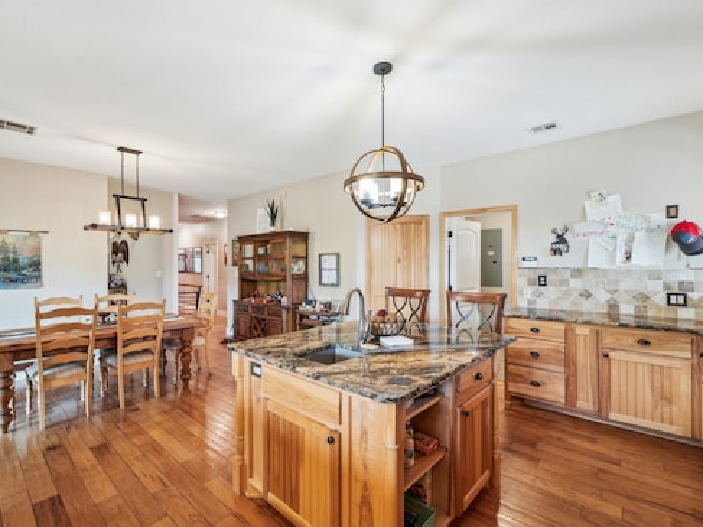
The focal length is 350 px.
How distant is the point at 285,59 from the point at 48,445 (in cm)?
324

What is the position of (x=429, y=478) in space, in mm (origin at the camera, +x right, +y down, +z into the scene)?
(398, 1113, 1802)

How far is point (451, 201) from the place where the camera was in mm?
4297

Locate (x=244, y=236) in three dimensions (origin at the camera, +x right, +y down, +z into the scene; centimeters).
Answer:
(-184, -46, 589)

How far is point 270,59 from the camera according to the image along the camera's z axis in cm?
219

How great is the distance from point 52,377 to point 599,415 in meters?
4.62

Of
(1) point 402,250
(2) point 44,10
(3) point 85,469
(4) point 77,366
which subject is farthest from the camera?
(1) point 402,250

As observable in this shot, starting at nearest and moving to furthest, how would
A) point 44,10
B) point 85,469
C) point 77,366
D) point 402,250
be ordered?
point 44,10
point 85,469
point 77,366
point 402,250

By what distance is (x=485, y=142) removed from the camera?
367cm

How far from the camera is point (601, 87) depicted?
8.50ft

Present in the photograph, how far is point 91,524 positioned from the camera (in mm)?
1754

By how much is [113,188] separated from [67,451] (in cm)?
408

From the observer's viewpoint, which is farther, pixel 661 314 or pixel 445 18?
pixel 661 314

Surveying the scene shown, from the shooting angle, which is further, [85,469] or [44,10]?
[85,469]

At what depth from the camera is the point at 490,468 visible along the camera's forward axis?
6.82ft

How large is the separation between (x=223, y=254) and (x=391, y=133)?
269 inches

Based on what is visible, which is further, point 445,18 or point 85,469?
point 85,469

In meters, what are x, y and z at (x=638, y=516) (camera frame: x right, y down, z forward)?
(1.54, 1.36, 1.92)

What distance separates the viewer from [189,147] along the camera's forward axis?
3.79 m

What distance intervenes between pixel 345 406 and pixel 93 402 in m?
3.12

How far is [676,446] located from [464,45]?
3.20 metres

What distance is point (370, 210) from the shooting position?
2.09m

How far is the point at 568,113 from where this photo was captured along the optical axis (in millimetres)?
3011
